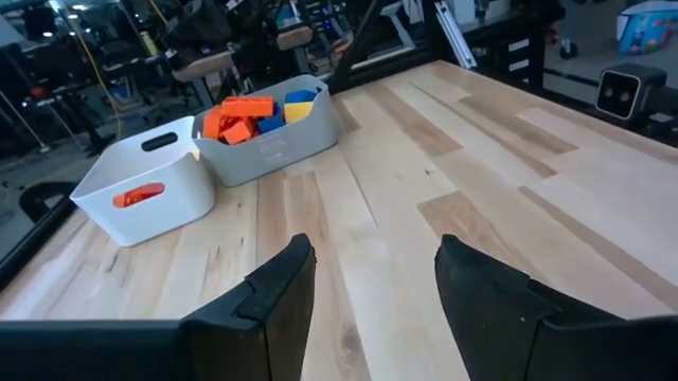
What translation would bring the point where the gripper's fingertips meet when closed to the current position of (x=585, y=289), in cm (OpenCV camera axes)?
(14.6, 4.3, 10.9)

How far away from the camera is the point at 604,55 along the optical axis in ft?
8.597

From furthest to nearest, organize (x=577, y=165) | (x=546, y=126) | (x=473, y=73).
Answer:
1. (x=473, y=73)
2. (x=546, y=126)
3. (x=577, y=165)

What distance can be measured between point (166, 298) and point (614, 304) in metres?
0.349

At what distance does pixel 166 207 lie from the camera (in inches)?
15.95

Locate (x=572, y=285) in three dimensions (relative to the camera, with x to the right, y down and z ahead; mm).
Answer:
(151, 60, 223)

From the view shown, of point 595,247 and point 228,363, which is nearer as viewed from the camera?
point 228,363

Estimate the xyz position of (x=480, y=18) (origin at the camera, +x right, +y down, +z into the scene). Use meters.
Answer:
(0.311, -0.395, 0.767)

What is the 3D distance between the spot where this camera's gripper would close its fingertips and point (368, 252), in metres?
0.193

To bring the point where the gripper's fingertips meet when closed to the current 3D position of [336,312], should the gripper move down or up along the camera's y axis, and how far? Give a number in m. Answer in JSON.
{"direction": "down", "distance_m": 0.070}

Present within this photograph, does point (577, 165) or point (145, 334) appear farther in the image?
point (577, 165)

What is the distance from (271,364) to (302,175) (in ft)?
1.290

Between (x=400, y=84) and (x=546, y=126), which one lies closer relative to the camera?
(x=546, y=126)

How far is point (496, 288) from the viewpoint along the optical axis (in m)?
0.070

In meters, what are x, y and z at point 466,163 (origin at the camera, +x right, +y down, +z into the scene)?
(0.135, -0.032, 0.371)

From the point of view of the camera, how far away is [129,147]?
53.6cm

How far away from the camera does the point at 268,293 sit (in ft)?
0.221

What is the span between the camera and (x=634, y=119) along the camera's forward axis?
0.337 m

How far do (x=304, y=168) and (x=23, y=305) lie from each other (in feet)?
1.146

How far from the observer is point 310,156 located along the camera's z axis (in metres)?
0.492

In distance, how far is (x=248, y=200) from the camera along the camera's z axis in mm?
433

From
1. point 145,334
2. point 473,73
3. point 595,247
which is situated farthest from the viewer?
point 473,73

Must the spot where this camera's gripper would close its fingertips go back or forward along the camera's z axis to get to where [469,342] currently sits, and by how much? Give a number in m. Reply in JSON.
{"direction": "back", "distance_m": 0.027}

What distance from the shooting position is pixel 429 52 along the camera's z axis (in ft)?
2.349

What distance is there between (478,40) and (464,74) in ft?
0.639

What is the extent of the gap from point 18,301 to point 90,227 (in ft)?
0.438

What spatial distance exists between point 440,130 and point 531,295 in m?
0.410
